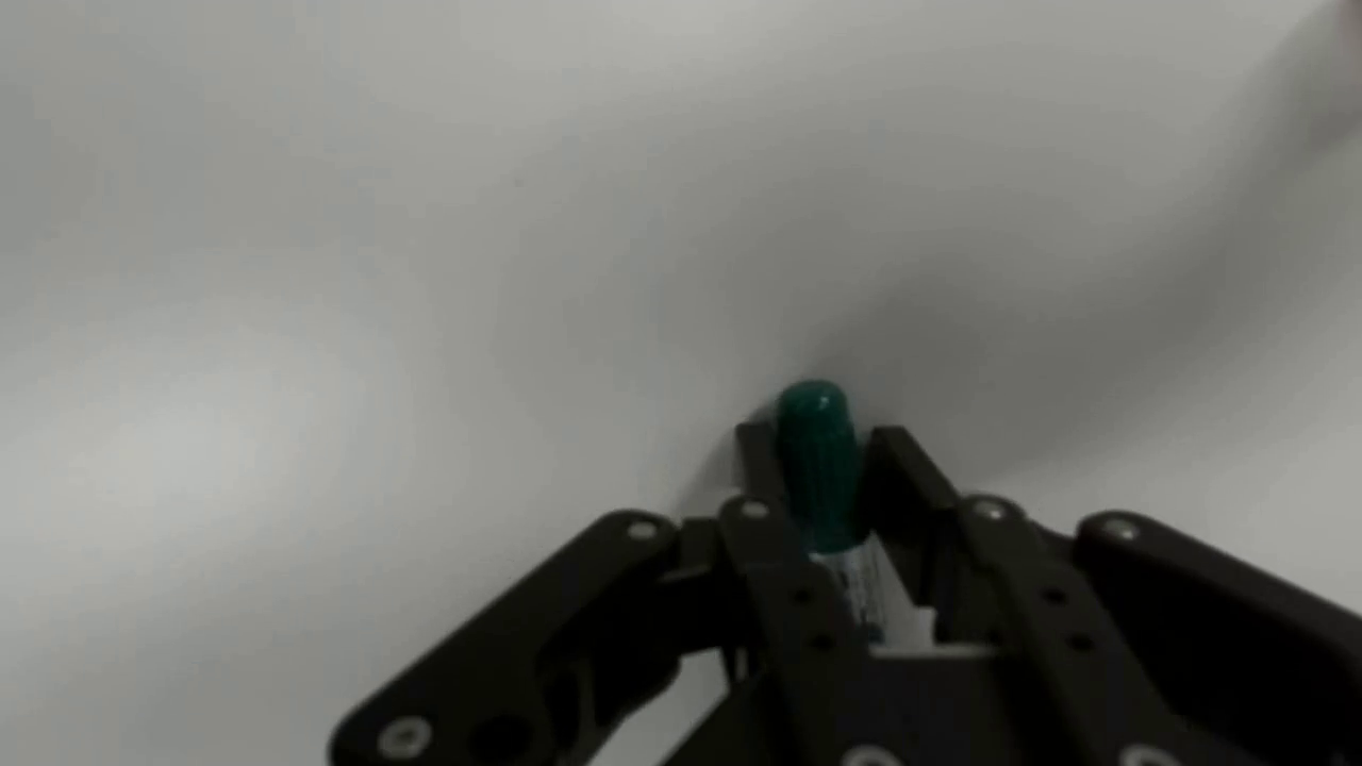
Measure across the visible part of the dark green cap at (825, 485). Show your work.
Real span: about 3.8 cm
Endpoints: (803, 381), (840, 552)
Span in the image = sqrt((840 - 803)^2 + (552 - 381)^2) = 175 px
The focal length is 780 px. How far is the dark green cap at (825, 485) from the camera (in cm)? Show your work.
Depth = focal length * real span / span in the image = 780 * 3.8 / 175 = 16.9 cm
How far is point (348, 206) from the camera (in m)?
0.162
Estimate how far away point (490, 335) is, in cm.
16.8
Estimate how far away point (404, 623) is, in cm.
18.9
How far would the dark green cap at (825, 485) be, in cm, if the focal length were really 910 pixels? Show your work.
Depth = focal length * real span / span in the image = 910 * 3.8 / 175 = 19.8 cm
